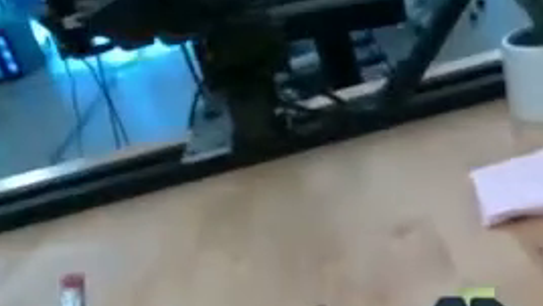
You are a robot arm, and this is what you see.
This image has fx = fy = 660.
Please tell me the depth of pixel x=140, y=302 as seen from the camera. 49.8cm
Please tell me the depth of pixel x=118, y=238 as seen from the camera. 61.8cm
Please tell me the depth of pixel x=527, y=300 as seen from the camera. 35.8cm
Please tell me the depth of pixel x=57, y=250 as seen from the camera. 63.4cm
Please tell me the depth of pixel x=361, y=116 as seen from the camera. 67.7cm
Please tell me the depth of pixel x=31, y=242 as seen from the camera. 66.7cm
